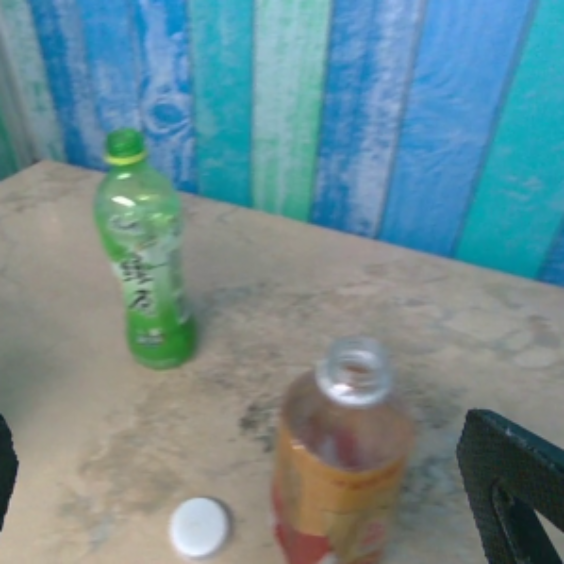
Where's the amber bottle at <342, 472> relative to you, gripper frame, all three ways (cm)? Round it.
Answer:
right 5 centimeters; down 10 centimeters; forward 8 centimeters
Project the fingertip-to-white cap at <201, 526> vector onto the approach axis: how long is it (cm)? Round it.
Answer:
13 centimeters
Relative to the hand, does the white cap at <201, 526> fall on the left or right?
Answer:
left
